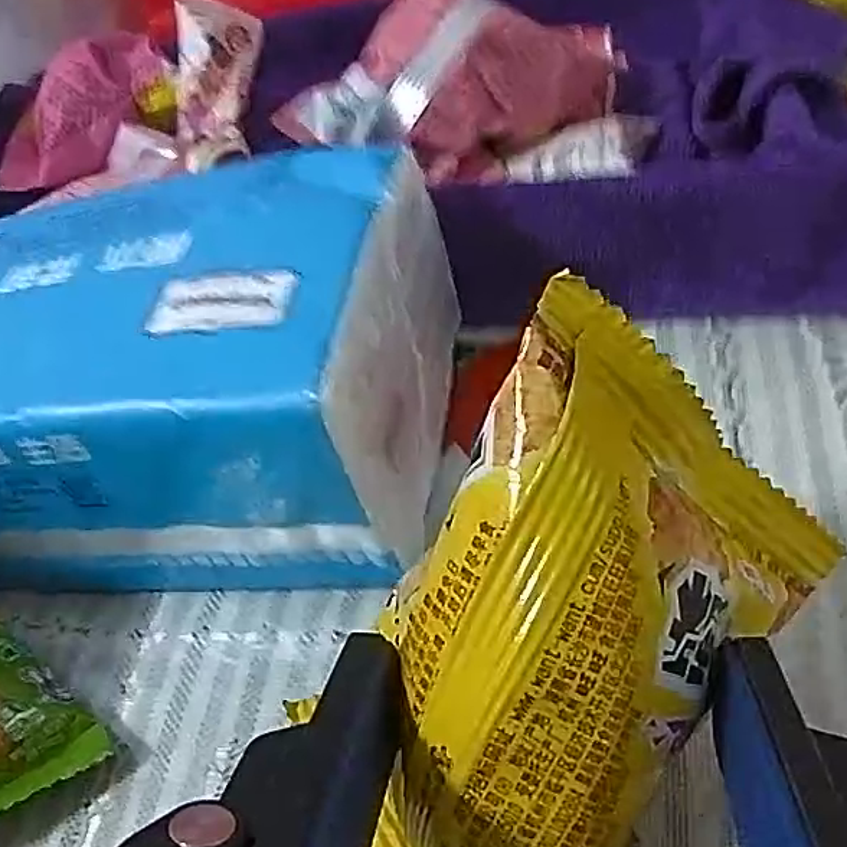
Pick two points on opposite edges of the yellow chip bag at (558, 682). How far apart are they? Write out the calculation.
Actual size: about 3.9 cm
Edge pixels: (406, 579), (668, 758)
Size in the image = sqrt((668 - 406)^2 + (758 - 579)^2) = 317 px
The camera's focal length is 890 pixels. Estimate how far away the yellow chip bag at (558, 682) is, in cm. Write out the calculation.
Distance = focal length * actual size / size in the image = 890 * 3.9 / 317 = 10.9 cm
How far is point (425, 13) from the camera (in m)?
0.24
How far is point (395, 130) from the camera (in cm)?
24.0
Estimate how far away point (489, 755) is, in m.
0.10
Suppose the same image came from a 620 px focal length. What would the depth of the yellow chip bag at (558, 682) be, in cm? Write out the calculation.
Distance = focal length * actual size / size in the image = 620 * 3.9 / 317 = 7.6 cm
